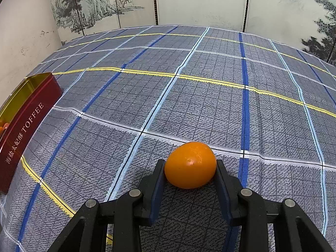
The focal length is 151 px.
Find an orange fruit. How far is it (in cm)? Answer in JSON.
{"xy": [190, 164], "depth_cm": 9.5}
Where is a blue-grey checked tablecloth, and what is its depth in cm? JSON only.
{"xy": [215, 97], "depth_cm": 18.4}
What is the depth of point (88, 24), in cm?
92.4
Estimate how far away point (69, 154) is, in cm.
12.9
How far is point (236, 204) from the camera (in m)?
0.069
